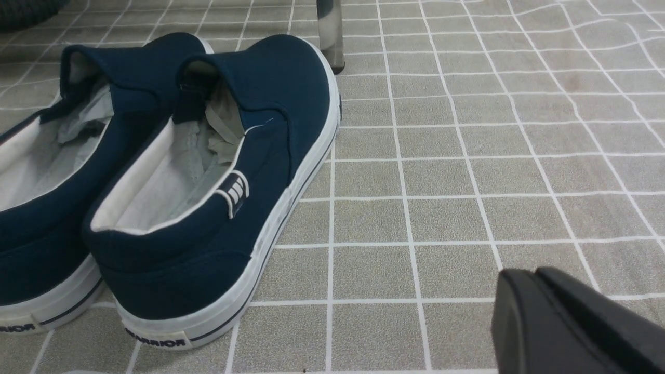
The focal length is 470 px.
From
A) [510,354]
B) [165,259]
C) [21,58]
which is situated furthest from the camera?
[21,58]

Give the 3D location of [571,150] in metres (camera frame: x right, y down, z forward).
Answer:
(0.172, -0.029, 0.341)

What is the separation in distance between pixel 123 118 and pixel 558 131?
0.998ft

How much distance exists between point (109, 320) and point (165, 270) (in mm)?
76

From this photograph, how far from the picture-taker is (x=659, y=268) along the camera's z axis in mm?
264

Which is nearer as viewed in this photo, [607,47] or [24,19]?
[24,19]

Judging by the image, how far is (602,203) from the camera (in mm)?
302

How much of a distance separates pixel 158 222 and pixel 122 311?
2.14 inches

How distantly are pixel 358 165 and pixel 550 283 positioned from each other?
0.24 meters

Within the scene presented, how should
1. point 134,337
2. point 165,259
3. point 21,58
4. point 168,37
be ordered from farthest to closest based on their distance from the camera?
point 21,58 > point 168,37 > point 134,337 > point 165,259

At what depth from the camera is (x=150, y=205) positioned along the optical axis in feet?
0.83

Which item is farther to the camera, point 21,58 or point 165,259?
point 21,58

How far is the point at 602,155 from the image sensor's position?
0.34m

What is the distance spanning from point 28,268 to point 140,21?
0.39 metres

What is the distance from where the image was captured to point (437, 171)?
0.33 metres

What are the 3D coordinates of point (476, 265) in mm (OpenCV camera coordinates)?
(82, 43, 270)

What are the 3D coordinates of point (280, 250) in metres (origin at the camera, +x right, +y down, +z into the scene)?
(-0.031, 0.036, 0.282)

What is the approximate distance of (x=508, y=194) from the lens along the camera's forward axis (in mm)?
310

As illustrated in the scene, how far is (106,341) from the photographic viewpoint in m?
0.24

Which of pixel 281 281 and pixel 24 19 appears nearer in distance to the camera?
pixel 281 281

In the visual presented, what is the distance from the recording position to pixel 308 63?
1.154ft

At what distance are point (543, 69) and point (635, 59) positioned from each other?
90 millimetres

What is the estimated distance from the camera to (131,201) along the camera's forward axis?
236 mm
